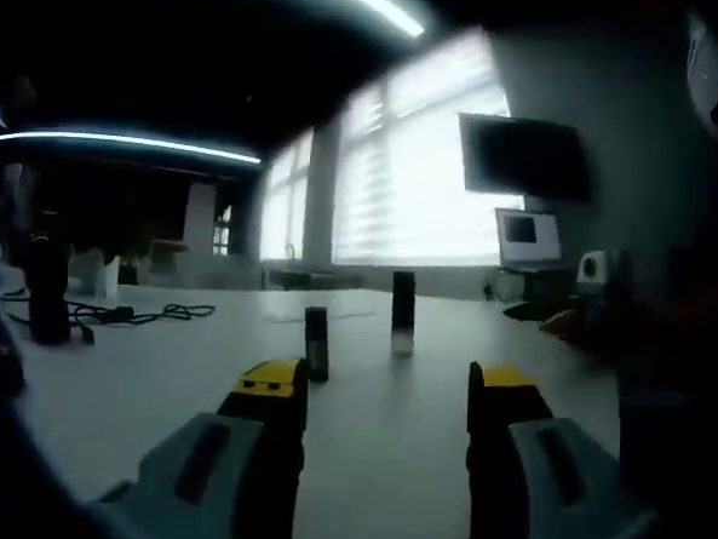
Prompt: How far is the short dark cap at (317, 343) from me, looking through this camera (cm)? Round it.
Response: About 26 centimetres.

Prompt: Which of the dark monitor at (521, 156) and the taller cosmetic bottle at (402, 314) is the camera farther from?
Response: The dark monitor is the more distant one.

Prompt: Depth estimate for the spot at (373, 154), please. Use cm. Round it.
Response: Estimated at 211 centimetres.

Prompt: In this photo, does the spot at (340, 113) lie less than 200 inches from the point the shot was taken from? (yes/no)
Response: yes

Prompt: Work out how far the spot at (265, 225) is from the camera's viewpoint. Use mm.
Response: About 3949 millimetres from the camera.

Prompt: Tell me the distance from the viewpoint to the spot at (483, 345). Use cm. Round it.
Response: Its depth is about 41 centimetres.

